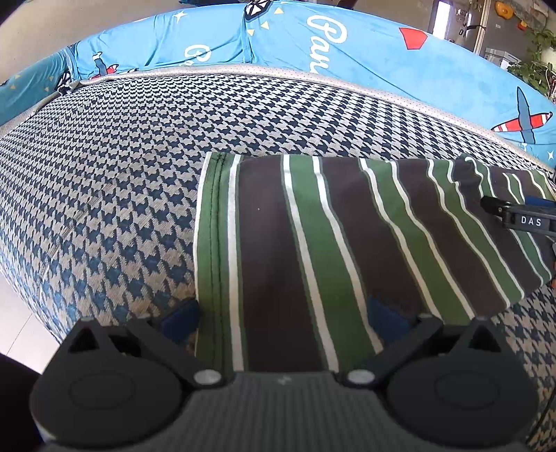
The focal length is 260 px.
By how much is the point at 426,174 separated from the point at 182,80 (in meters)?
0.496

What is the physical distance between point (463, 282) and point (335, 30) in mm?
498

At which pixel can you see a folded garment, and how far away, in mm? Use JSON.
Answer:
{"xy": [312, 250], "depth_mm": 175}

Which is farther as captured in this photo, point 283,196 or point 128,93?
point 128,93

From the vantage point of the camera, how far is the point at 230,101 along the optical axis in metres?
0.354

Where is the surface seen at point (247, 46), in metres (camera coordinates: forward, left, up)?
(0.431, 0.078, 0.410)

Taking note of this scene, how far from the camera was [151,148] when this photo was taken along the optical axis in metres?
0.277

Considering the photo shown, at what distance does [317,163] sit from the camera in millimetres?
238

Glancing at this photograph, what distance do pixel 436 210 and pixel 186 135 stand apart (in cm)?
29.9

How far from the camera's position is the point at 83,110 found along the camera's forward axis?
0.377m

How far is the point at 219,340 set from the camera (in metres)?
0.131

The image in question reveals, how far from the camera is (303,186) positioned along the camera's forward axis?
218 mm

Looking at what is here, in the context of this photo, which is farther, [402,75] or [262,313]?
[402,75]

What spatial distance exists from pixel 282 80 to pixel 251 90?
8.2 centimetres

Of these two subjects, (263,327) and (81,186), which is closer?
(263,327)

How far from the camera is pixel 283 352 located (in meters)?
0.130

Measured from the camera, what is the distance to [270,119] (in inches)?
12.61

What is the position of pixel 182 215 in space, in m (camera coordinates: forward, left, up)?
(0.202, 0.084, 0.020)

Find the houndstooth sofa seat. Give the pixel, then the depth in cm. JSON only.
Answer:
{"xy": [114, 181], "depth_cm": 22.9}
